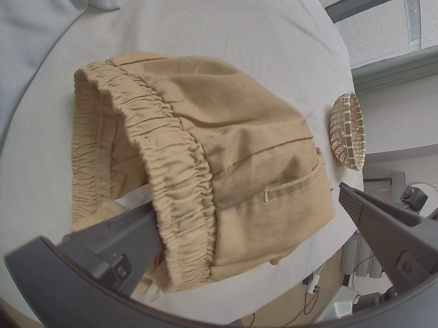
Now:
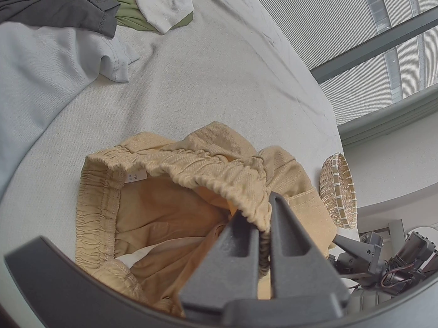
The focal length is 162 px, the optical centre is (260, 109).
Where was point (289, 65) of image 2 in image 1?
out of view
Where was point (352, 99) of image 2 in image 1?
[368, 43]
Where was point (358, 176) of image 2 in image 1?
[367, 121]
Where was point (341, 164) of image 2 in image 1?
[353, 104]
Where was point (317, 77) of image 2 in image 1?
[331, 15]
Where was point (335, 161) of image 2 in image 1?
[347, 99]
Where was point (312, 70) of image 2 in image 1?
[326, 8]
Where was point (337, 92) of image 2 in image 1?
[352, 33]
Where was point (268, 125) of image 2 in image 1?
[278, 54]
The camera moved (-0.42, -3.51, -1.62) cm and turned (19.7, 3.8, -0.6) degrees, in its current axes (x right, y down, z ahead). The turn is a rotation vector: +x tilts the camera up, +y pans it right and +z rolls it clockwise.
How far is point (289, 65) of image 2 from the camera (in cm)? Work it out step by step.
Match in image 1: out of view, so can't triangulate
Depth ≈ 78.2 cm
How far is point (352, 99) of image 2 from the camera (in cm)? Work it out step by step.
Match in image 1: (368, 43)
Lens distortion: too large to triangulate
Depth ≈ 147.8 cm
